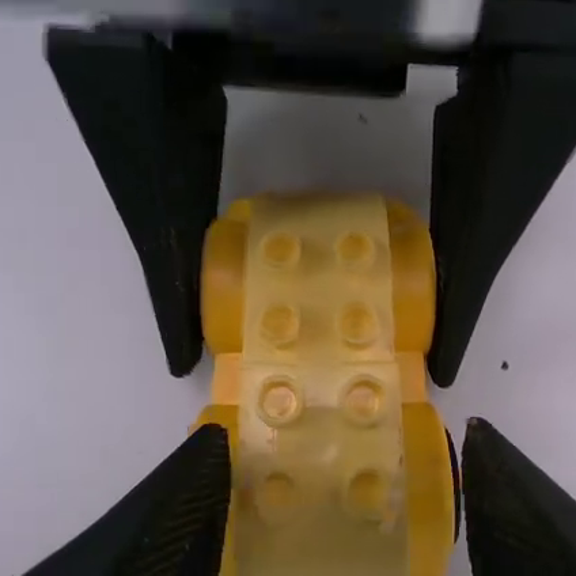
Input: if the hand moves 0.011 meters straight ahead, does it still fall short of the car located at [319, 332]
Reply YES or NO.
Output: YES
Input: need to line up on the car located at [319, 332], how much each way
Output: 0.005 meters to the left; 0.010 meters up
